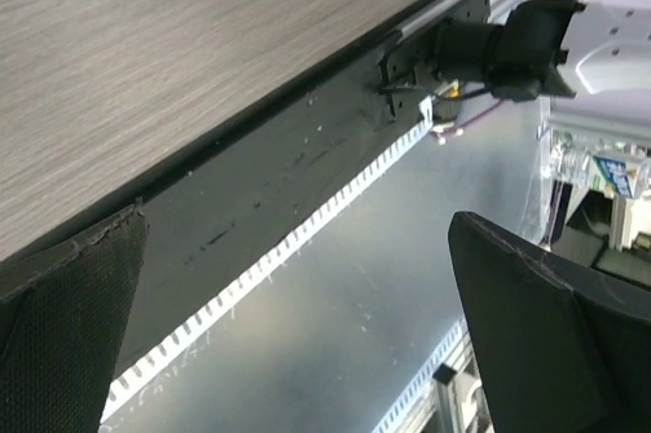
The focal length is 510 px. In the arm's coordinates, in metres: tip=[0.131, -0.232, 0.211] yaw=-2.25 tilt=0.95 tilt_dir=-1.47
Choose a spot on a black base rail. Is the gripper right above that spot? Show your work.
Black base rail: at (286, 164)
Spot straight below the gripper: (52, 118)
Gap right in the picture ≈ 0.179 m
Gap up in the picture ≈ -0.066 m
Picture right, in the arm's axes = (cos(yaw), sin(yaw)) = (cos(-2.25), sin(-2.25)) = (-0.628, -0.778)
Picture up, in the arm's axes = (-sin(yaw), cos(yaw)) = (0.778, -0.628)
Move = gap right × picture right + gap up × picture up = 0.179 × (-0.628, -0.778) + (-0.066) × (0.778, -0.628) = (-0.164, -0.098) m
Goal = tip + move = (0.131, -0.232) + (-0.164, -0.098) = (-0.033, -0.330) m
Length of the move = √((-0.164)² + (-0.098)²) = 0.191 m
Lined up (within 0.02 m)? 0.191 ≥ 0.02, so no
